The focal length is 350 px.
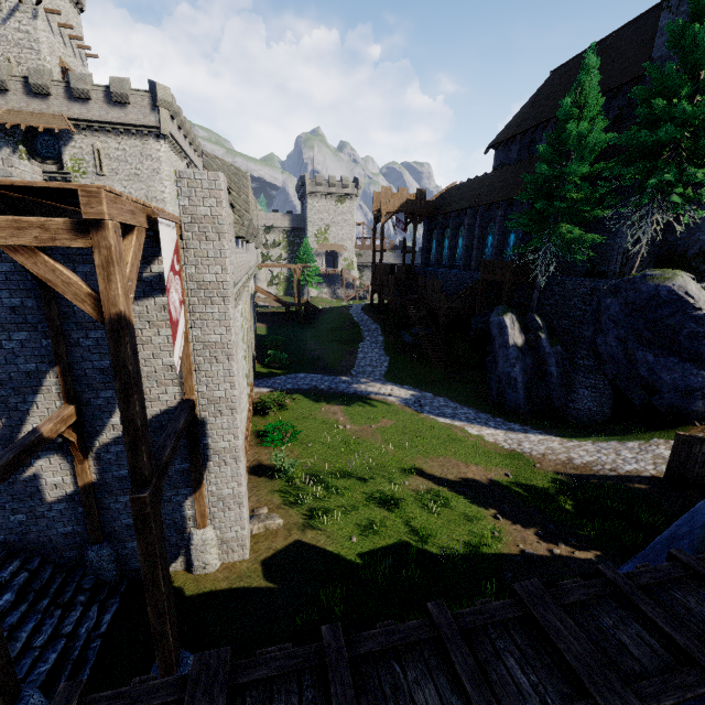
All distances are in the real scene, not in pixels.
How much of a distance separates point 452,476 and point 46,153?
142 feet

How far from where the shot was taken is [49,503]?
355 inches

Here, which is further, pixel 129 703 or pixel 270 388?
pixel 270 388

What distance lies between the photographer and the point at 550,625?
10.4 ft

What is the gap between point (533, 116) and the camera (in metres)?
30.0

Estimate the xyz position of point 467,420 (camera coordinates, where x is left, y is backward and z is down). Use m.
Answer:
(-6.82, -20.89, 4.01)

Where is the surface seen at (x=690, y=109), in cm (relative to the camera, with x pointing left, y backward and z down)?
(-1269, -1325, -913)

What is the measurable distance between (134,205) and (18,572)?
9908 mm

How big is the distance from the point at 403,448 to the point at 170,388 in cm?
1194

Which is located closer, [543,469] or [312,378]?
[543,469]

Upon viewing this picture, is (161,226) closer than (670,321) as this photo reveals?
Yes

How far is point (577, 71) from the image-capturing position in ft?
90.1

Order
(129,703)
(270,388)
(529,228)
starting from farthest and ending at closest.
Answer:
1. (270,388)
2. (529,228)
3. (129,703)

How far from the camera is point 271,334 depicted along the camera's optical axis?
42.0m

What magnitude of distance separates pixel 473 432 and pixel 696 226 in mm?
16177

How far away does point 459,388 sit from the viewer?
26016mm

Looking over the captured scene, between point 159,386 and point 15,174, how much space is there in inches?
204

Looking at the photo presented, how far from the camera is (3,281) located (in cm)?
758

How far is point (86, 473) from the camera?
8938mm

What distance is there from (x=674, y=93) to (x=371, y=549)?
68.6ft

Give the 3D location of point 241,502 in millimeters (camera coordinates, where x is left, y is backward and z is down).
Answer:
(3229, -10281, 4386)

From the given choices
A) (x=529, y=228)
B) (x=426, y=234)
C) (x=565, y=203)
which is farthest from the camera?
(x=426, y=234)

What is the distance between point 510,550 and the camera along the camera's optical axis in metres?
11.4
